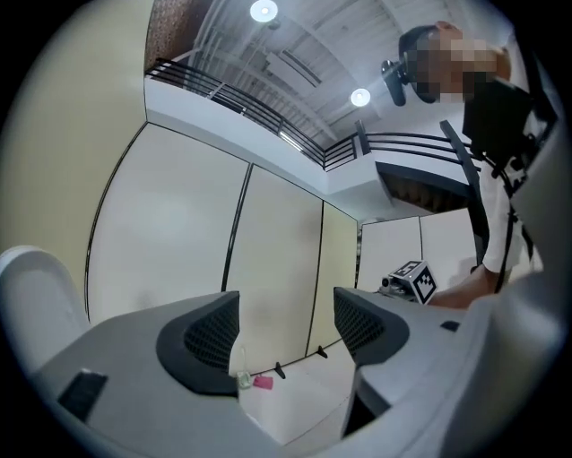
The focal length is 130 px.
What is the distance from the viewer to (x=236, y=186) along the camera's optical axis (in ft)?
3.08

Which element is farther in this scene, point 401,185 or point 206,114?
point 401,185

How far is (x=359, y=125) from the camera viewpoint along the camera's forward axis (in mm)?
2328

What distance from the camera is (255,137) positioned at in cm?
183.2

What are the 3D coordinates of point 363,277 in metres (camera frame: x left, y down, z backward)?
(-1.142, 0.725, -1.792)

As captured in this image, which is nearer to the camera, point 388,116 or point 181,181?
point 181,181

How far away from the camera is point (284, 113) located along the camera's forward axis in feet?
12.30

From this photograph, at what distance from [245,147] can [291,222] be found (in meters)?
1.37

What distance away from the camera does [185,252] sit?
2.286 ft

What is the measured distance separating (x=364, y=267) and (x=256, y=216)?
5.747ft

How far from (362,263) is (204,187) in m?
2.16

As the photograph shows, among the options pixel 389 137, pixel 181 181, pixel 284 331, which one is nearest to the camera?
pixel 181 181

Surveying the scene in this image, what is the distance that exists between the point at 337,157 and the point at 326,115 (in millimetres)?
2049

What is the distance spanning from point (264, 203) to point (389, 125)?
4.82 meters

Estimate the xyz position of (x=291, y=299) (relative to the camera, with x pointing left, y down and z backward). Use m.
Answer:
(-0.050, 0.628, -1.127)

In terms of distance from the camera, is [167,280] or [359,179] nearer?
[167,280]

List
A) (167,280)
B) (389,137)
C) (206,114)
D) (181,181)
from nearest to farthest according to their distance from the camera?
(167,280) → (181,181) → (206,114) → (389,137)

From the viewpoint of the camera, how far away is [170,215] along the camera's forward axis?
663mm

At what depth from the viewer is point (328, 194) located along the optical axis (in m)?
2.69

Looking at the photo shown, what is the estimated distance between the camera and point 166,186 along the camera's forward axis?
2.133ft

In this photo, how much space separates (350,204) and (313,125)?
340.3 centimetres

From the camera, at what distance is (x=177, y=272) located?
0.66 m

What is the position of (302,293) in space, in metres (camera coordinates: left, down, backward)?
(-0.154, 0.610, -1.209)
